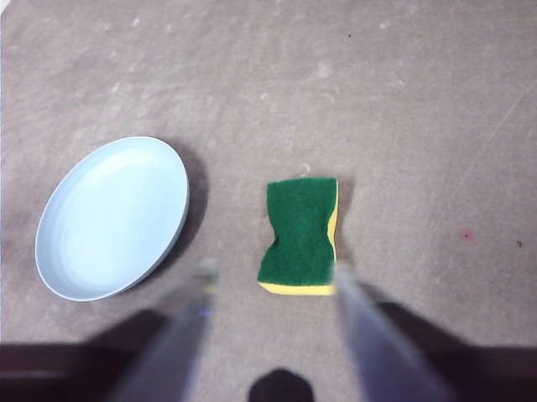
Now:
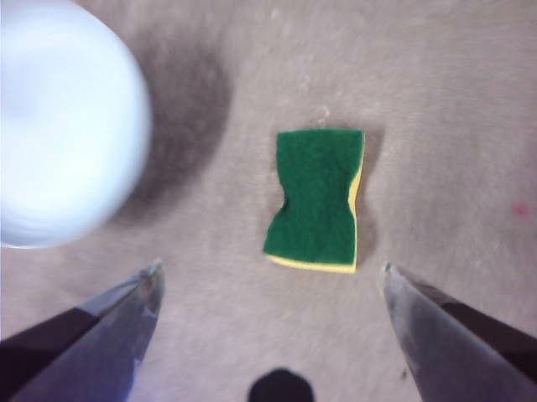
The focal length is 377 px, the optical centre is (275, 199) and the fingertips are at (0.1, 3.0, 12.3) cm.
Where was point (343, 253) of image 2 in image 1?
[324, 274]
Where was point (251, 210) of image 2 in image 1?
[246, 251]
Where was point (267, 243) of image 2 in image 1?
[261, 272]
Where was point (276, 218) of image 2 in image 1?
[268, 251]
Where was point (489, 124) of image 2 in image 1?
[436, 171]
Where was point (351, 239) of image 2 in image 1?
[330, 263]
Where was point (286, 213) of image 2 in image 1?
[276, 247]
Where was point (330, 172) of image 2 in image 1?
[311, 211]
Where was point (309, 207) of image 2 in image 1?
[295, 240]
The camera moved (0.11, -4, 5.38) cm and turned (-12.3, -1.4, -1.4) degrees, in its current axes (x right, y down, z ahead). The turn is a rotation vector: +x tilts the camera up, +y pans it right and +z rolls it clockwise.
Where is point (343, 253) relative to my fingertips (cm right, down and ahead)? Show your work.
Same point in image 1: (324, 274)
Lens distortion: small
Without the rotation = (324, 274) rotated by (12.3, 1.4, 1.4) degrees = (332, 193)
Disparity in y = 193 - 253 = -60 px
Pixels from centre = 193 - 199 = -6 px
Depth = (focal length * move down - pixels from centre * move ahead) / disparity = (377 * (-4) - (-6) * 5.38) / (-60) = (-1508 - (-32.28)) / (-60) = -1475.72 / (-60) = 24.6 cm
Right of the camera = (x - centre x) * depth / focal length = (343 - 275) * 24.6 / 377 = 4.4 cm
Down from the camera = (y - centre y) * depth / focal length = (253 - 199) * 24.6 / 377 = 3.5 cm
Offset = (right, down, depth) - fingertips = (4.4, 3.5, 24.6) - (0.1, 3.0, 12.3) = (4.3, 0.5, 12.3) cm
If I closed now, would that point be between the fingertips? no
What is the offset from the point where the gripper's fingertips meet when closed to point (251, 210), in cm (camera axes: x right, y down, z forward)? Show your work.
Same point in image 1: (246, 251)
Lens distortion: small
Without the rotation = (246, 251) rotated by (12.3, 1.4, 1.4) degrees = (255, 169)
Disparity in y = 169 - 210 = -41 px
Pixels from centre = 169 - 199 = -30 px
Depth = (focal length * move down - pixels from centre * move ahead) / disparity = (377 * (-4) - (-30) * 5.38) / (-41) = (-1508 - (-161.4)) / (-41) = -1346.6 / (-41) = 32.8 cm
Right of the camera = (x - centre x) * depth / focal length = (251 - 275) * 32.8 / 377 = -2.1 cm
Down from the camera = (y - centre y) * depth / focal length = (210 - 199) * 32.8 / 377 = 1.0 cm
Offset = (right, down, depth) - fingertips = (-2.1, 1.0, 32.8) - (0.1, 3.0, 12.3) = (-2.2, -2.0, 20.5) cm
If I closed now, would that point be between the fingertips? no
